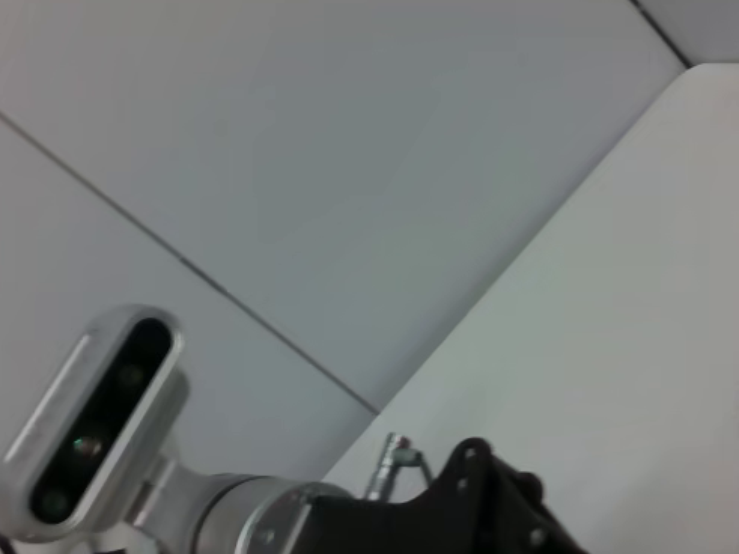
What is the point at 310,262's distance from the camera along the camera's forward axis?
2.418 feet

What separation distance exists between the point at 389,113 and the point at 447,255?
13.1 centimetres

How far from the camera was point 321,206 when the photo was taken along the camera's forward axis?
0.73 metres

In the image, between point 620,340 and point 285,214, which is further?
point 285,214

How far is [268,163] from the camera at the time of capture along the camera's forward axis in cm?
70.7

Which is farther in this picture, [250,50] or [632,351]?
[250,50]

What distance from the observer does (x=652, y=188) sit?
0.68 meters

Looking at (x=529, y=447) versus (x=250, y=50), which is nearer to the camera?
(x=529, y=447)

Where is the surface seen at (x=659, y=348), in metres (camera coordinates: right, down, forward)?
(0.177, 0.044, 0.555)

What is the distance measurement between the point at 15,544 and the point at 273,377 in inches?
15.43

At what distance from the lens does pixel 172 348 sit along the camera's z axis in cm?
34.9

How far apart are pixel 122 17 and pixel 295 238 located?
20.7cm

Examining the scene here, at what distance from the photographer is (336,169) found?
2.372 ft

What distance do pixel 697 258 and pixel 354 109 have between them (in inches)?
11.17

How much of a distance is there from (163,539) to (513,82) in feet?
1.67

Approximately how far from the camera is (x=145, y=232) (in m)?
0.69

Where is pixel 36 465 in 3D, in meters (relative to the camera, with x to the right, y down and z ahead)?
(-0.117, 0.067, 0.326)

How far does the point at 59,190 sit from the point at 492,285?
1.156ft

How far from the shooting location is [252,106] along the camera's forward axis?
27.29 inches

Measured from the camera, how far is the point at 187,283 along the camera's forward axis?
714 mm

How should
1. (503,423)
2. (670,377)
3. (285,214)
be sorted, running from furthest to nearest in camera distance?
(285,214) → (503,423) → (670,377)

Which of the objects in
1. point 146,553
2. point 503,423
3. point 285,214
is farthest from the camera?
point 285,214

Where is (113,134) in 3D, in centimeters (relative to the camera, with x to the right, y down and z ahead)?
(-18.7, -10.4, 67.2)
